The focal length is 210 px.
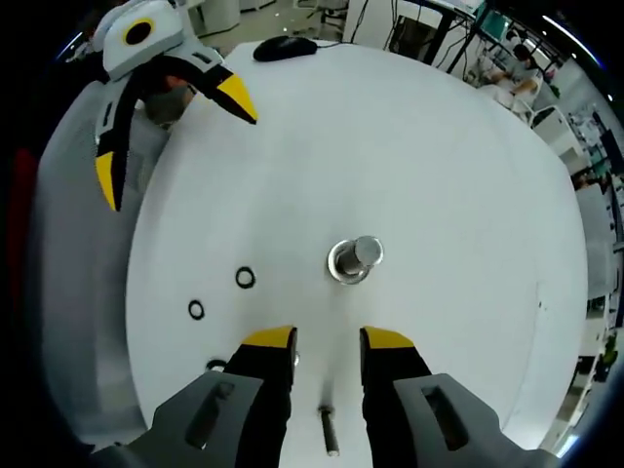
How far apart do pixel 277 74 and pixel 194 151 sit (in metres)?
0.169

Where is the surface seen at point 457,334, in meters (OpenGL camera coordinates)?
(0.145, -0.101, -0.164)

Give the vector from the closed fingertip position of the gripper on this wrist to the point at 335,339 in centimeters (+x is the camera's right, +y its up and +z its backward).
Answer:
(1.0, -2.4, -3.4)

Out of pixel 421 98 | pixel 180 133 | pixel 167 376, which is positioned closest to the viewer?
pixel 167 376

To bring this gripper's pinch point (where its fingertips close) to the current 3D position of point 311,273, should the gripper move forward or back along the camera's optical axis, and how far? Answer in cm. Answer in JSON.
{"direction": "forward", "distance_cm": 4.6}

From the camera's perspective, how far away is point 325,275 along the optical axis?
0.563 feet

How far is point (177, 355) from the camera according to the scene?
0.143 m

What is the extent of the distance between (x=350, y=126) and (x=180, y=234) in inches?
8.51

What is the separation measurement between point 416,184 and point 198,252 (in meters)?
0.229

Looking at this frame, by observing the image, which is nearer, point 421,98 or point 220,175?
point 220,175

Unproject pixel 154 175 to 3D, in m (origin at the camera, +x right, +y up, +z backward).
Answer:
(-0.200, 0.076, -0.184)

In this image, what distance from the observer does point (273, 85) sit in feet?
0.736

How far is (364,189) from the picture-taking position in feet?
0.631

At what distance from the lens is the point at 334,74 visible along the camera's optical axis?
9.35 inches

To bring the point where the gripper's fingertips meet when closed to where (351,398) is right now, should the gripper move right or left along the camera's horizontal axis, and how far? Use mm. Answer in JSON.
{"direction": "right", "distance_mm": 25}

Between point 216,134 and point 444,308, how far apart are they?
31.2cm

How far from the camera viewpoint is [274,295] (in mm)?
165

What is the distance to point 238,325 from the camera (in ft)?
0.514

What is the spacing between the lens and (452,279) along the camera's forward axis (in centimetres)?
17.7

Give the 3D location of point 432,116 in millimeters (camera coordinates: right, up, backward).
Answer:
(165, 178, -231)

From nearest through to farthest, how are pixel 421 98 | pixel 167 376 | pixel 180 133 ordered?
pixel 167 376
pixel 180 133
pixel 421 98

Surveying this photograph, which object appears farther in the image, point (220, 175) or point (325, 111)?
point (325, 111)

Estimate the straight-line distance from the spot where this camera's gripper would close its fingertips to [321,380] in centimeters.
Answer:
6.7

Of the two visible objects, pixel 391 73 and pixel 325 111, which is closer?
pixel 325 111

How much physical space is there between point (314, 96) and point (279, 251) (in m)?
0.202

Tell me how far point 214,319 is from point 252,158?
160 mm

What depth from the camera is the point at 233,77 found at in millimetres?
127
